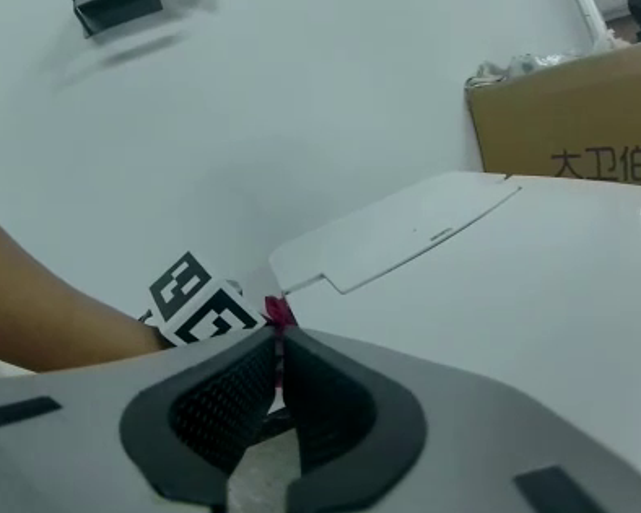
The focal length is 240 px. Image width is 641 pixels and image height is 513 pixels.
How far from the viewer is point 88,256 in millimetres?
326

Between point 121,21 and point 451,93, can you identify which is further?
point 451,93

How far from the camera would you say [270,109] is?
0.389m

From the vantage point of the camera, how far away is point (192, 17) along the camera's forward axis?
28.0cm

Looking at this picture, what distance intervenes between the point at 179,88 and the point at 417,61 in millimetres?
556

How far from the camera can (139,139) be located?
0.314 m

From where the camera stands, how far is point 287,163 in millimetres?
427

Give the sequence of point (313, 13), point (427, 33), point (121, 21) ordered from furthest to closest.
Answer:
point (427, 33)
point (313, 13)
point (121, 21)

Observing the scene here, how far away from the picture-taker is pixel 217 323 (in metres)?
0.178

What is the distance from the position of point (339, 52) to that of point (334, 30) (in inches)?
2.22

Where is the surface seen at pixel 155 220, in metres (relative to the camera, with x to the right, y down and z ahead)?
(-0.281, -0.053, 0.362)

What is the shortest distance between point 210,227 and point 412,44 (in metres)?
0.643

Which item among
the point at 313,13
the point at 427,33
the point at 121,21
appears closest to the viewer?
the point at 121,21

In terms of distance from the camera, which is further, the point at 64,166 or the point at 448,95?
the point at 448,95

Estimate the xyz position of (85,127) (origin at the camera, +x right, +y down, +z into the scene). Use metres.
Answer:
(-0.398, -0.205, 0.267)

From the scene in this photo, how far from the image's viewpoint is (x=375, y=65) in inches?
17.51

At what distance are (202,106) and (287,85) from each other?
164 mm

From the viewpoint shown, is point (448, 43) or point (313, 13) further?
point (448, 43)

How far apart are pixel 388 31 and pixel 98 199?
28.25 inches

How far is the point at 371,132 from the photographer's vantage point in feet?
1.572

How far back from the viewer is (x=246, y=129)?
382 mm

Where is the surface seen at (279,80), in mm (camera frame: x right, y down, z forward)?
(-70, -324, 379)

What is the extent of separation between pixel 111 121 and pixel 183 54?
0.176 m
